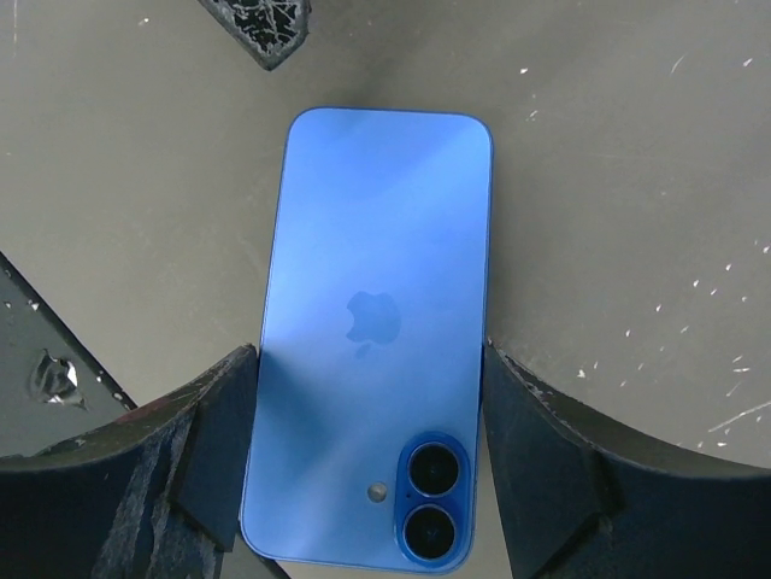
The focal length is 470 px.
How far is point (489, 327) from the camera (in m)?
0.172
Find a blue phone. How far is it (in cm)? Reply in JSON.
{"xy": [363, 465], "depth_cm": 14.1}
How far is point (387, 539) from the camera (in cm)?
13.7
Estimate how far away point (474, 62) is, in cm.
17.0
